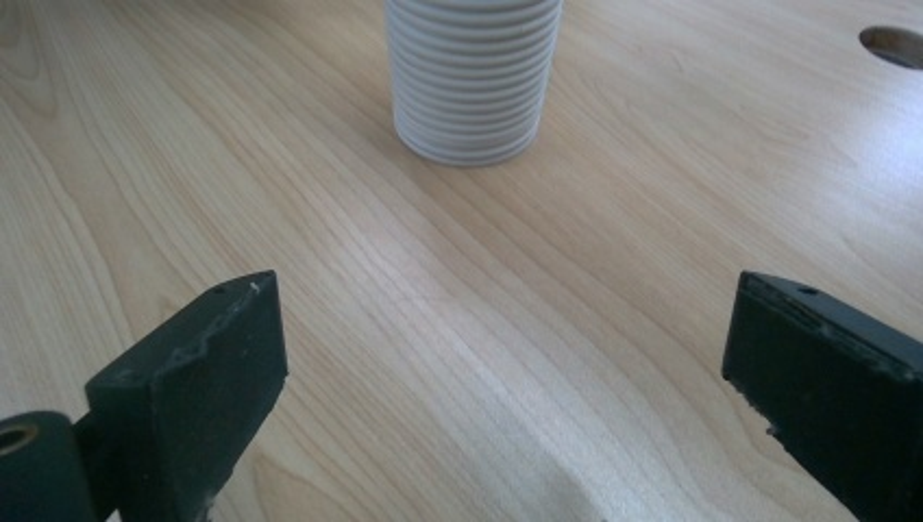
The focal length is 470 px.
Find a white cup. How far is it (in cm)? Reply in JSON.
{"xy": [469, 46], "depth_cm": 17.2}
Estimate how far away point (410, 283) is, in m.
0.184
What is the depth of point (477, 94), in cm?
18.9
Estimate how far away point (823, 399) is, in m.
0.070
